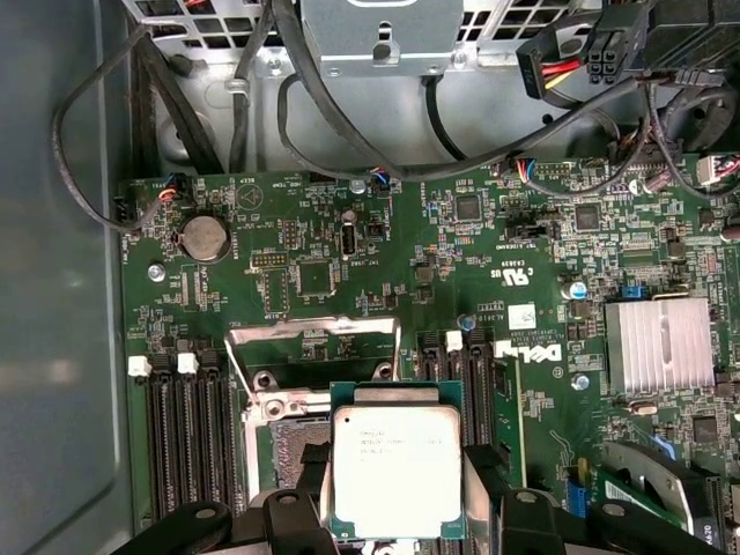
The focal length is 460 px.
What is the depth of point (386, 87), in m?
0.232
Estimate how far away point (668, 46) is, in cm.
16.0
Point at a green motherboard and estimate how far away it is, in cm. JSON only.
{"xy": [348, 260], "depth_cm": 21.4}
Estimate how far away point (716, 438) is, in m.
0.220
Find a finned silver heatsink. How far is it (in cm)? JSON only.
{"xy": [659, 342], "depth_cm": 20.8}
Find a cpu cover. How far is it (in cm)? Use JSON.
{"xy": [313, 335], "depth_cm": 21.2}
